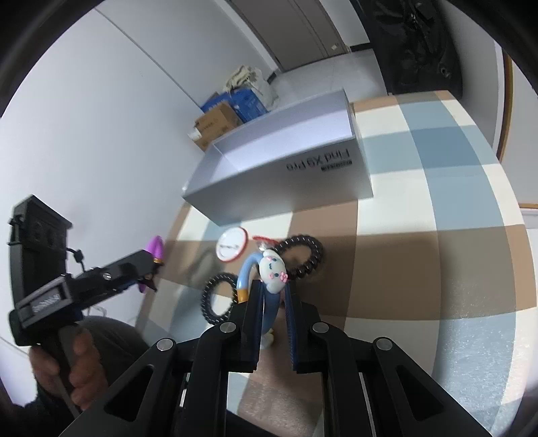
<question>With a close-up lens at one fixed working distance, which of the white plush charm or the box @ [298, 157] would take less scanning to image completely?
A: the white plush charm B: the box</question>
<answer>A</answer>
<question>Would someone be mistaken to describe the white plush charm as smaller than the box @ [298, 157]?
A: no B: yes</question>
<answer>A</answer>
